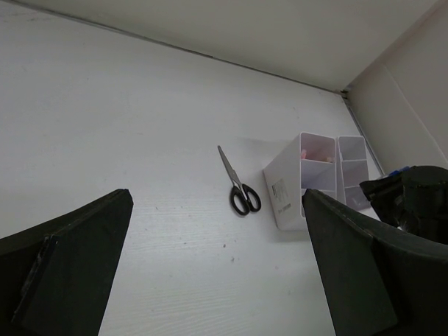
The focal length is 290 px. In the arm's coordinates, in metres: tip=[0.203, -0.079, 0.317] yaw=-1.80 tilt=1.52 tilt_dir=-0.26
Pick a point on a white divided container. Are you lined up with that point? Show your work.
White divided container: at (289, 174)
Spot straight below the gripper: (119, 299)
Offset right in the picture ≈ 0.255 m
Offset up in the picture ≈ 0.227 m
Picture right, in the arm's axes = (cos(yaw), sin(yaw)) = (cos(-1.80), sin(-1.80)) = (-0.227, -0.974)
Picture up, in the arm's axes = (-sin(yaw), cos(yaw)) = (0.974, -0.227)
Move = offset right × picture right + offset up × picture up = 0.255 × (-0.227, -0.974) + 0.227 × (0.974, -0.227) = (0.163, -0.300) m
Goal = tip + move = (0.203, -0.079) + (0.163, -0.300) = (0.366, -0.379) m
Distance to move = √(0.163² + (-0.300)²) = 0.341 m
Lined up (within 0.02 m)? 0.341 ≥ 0.02, so no
